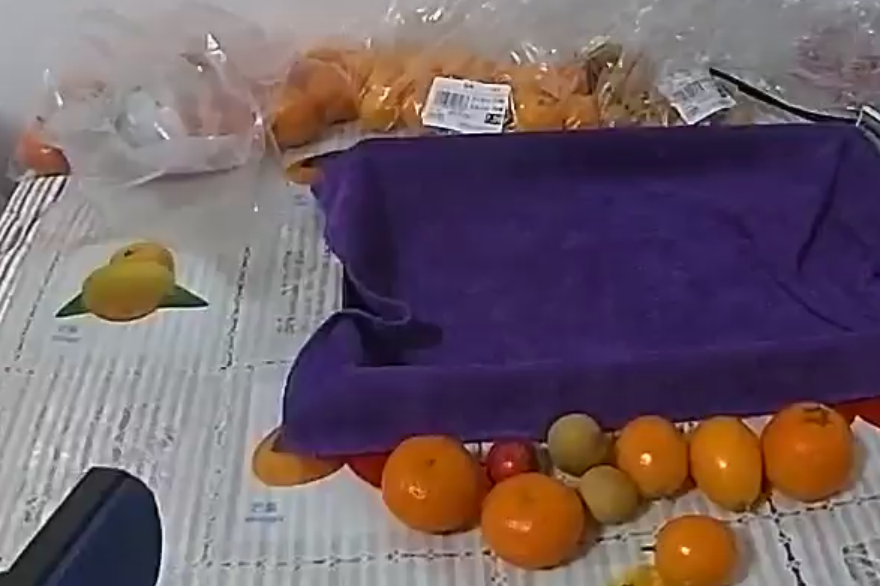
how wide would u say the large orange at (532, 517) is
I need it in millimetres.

42 millimetres.

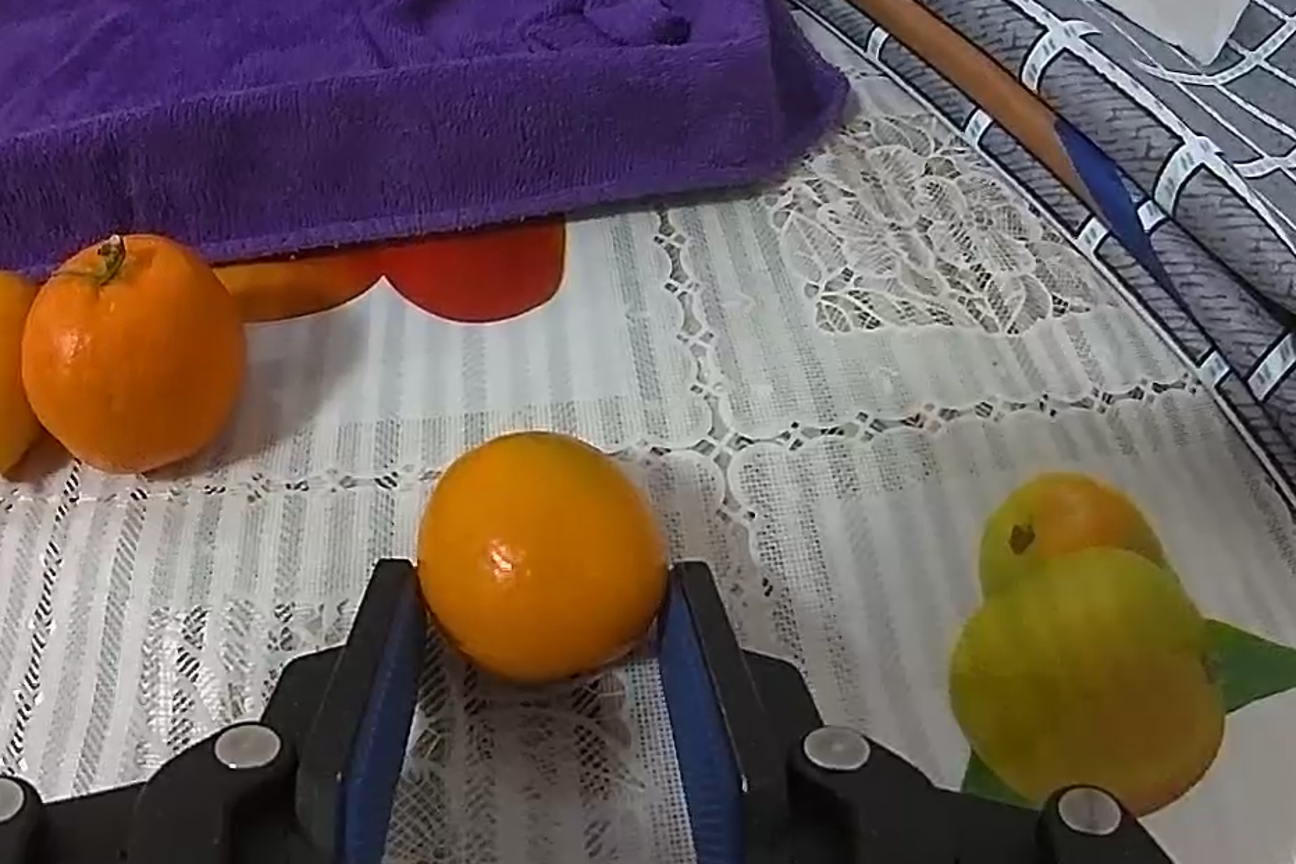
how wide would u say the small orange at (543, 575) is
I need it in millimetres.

31 millimetres.

